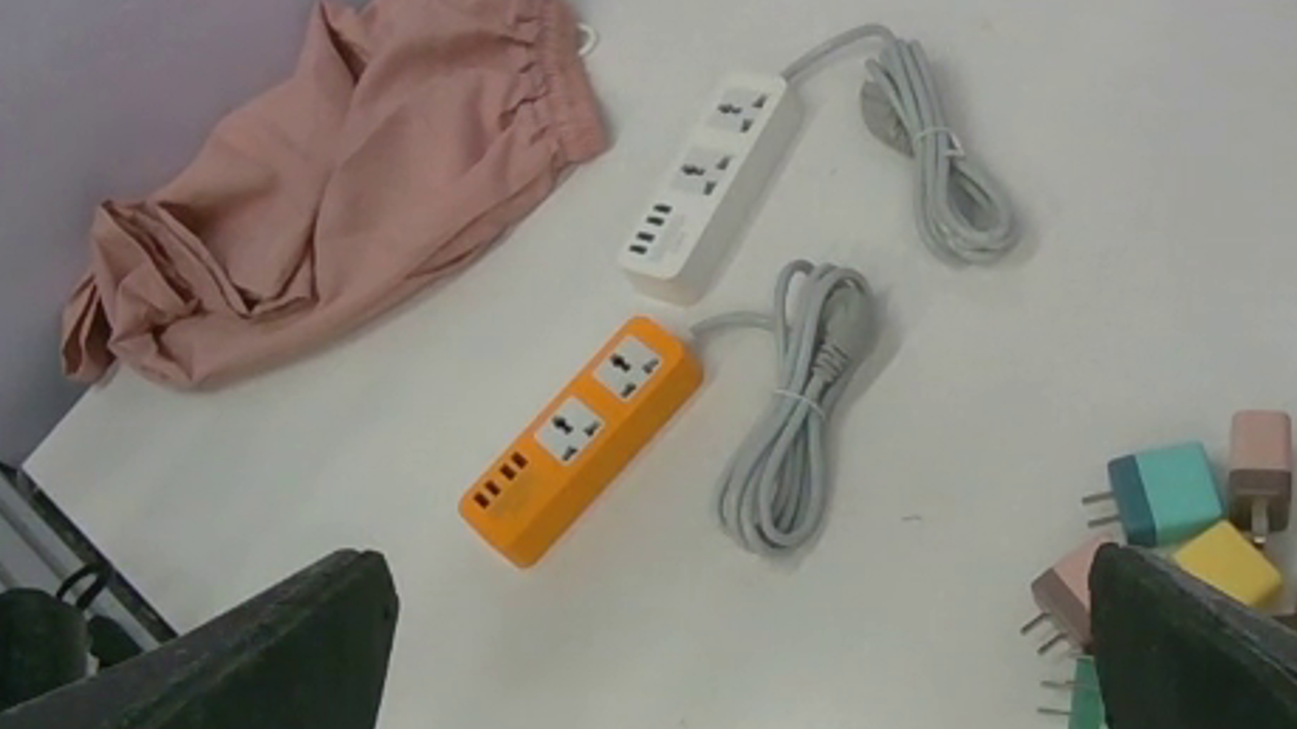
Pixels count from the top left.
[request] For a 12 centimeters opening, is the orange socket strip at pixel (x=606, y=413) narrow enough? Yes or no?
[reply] Yes
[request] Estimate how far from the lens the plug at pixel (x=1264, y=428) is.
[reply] 55.8 centimeters
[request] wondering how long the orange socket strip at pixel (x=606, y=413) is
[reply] 15.7 centimeters
